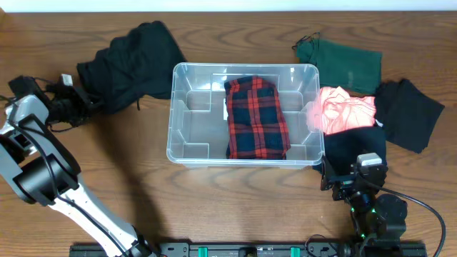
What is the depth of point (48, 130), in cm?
55.2
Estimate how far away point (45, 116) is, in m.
0.681
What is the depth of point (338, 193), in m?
0.710
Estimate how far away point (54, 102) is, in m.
0.813
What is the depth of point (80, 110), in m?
0.853
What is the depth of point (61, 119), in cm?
82.8
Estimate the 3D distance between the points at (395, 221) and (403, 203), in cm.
4.3
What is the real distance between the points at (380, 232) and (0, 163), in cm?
65.1
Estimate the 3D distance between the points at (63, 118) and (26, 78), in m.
0.126
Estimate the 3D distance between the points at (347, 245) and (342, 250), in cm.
1.9
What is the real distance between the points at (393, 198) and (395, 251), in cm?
10.5
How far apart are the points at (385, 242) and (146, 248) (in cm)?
48.2
